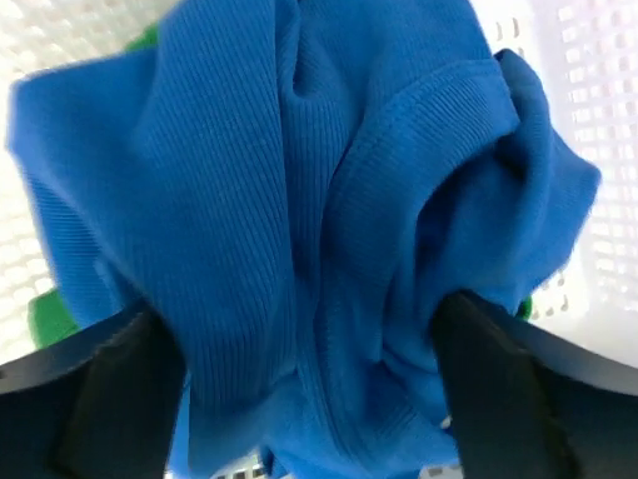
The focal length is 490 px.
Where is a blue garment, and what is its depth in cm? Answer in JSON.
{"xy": [319, 161], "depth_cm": 12.9}
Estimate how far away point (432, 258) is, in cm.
14.1
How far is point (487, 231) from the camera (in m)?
0.139
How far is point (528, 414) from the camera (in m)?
0.080
